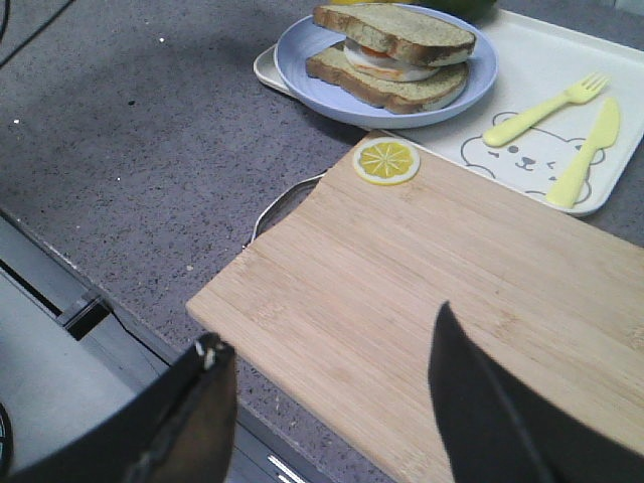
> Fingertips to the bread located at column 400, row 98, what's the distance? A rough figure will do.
15 inches
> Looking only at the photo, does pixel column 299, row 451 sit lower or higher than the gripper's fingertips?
lower
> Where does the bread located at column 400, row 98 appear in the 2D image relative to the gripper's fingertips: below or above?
above
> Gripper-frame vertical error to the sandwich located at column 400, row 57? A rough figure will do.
up by 2 inches
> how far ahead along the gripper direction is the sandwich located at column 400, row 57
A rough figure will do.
15 inches
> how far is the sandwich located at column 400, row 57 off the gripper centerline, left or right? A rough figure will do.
right by 3 inches
